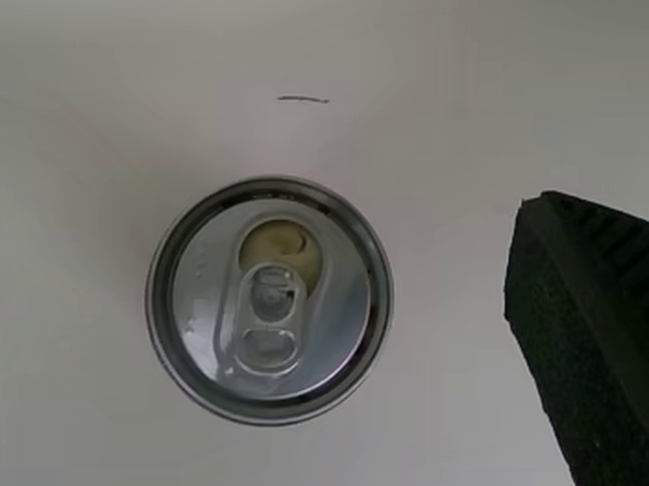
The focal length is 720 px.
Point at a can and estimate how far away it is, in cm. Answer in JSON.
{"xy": [270, 278], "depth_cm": 30.6}
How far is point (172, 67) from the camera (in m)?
0.330
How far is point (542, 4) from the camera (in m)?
0.355
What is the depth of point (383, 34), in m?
0.344
